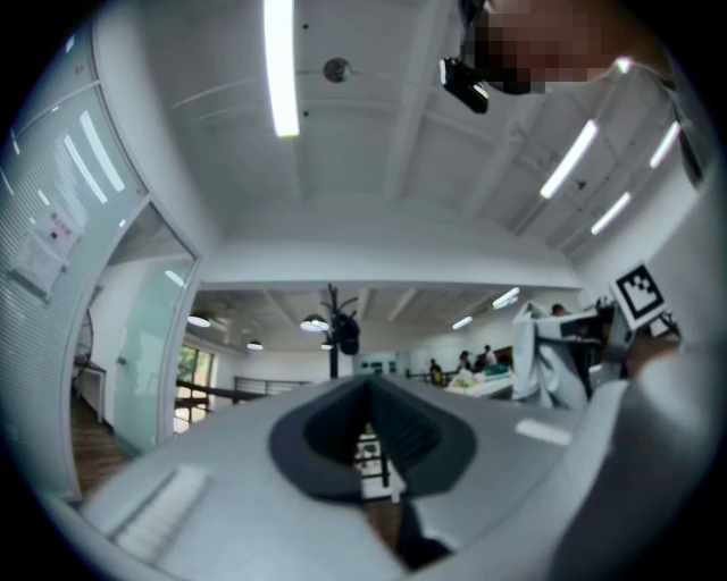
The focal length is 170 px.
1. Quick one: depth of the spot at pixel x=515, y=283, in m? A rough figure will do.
about 2.20m
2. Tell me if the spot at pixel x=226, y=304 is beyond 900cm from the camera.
nope
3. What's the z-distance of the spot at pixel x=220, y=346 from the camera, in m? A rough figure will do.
about 4.25m
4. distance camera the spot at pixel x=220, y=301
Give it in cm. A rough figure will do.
about 420cm
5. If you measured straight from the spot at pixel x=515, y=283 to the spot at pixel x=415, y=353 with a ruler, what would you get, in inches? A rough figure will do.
about 200in
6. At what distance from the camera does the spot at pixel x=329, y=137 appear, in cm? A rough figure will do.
about 172cm
